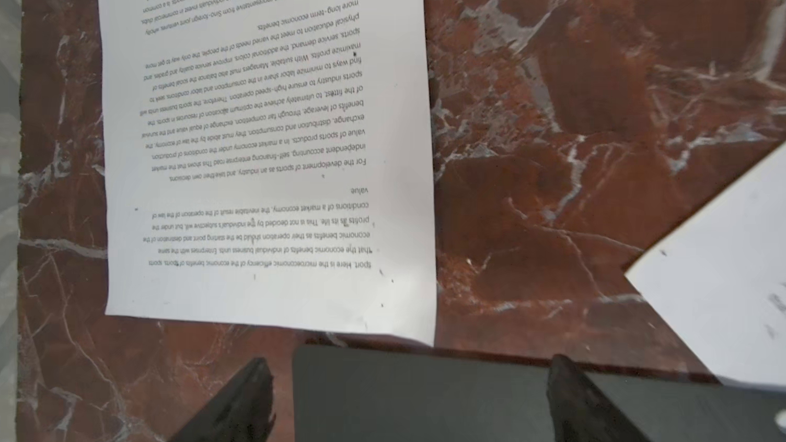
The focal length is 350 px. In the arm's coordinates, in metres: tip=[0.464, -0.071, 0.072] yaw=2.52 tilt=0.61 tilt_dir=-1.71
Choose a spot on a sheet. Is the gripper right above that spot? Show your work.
Sheet: pixel (269, 124)
Where the gripper would land: (448, 312)
Gap right in the image ≈ -0.093 m
Gap up in the image ≈ 0.082 m
Image right, in the arm's axes = (cos(yaw), sin(yaw)) = (cos(2.52), sin(2.52)) = (-0.813, 0.582)
Image up, in the arm's axes = (-sin(yaw), cos(yaw)) = (-0.582, -0.813)
Move = gap right × image right + gap up × image up = -0.093 × (-0.813, 0.582) + 0.082 × (-0.582, -0.813) = (0.028, -0.121) m
Target = tip + move = (0.464, -0.071) + (0.028, -0.121) = (0.492, -0.192) m
Distance to move = √(0.028² + (-0.121)²) = 0.124 m
Lined up (within 0.02 m)? 0.124 ≥ 0.02, so no
